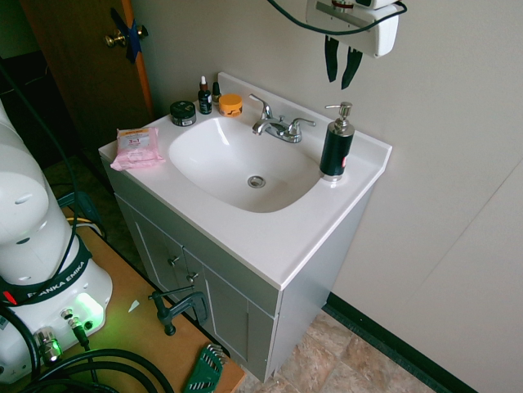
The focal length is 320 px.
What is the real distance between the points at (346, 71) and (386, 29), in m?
0.126
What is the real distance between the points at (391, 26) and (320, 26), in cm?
15.5
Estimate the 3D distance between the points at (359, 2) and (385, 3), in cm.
4.2
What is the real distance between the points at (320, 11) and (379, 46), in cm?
15.2
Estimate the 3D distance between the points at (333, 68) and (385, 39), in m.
0.157
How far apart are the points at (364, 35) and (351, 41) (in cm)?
3.1
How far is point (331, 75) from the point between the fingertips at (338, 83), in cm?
2.2
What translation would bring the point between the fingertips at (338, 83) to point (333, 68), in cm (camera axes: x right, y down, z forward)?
-1.4, -2.7, -1.0
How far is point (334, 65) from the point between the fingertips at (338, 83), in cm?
3.7
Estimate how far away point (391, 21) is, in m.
0.512
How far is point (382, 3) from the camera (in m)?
0.489
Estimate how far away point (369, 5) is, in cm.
49.8
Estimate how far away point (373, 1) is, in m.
0.489
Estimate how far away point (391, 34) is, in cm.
52.6
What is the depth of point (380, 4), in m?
0.488
